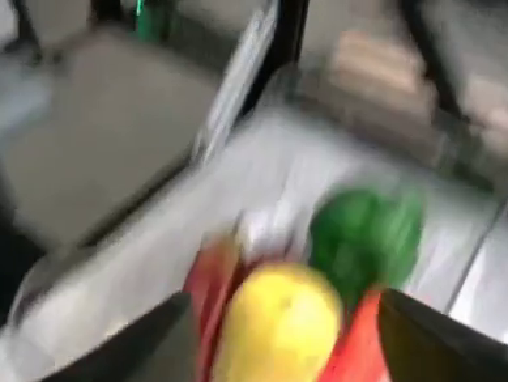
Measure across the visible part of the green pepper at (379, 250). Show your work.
True size ≈ 7.5 cm
Opposite edges: (337, 190), (403, 284)
Size in pixels = √((403 - 337)² + (284 - 190)²) = 115 px
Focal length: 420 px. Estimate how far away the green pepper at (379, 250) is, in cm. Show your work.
Depth = focal length × true size / size in pixels = 420 × 7.5 / 115 = 27.4 cm
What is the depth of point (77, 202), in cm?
124.7
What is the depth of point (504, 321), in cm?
31.0
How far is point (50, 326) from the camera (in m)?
0.289
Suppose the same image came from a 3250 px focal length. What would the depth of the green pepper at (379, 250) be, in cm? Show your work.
Depth = focal length × true size / size in pixels = 3250 × 7.5 / 115 = 212.0 cm
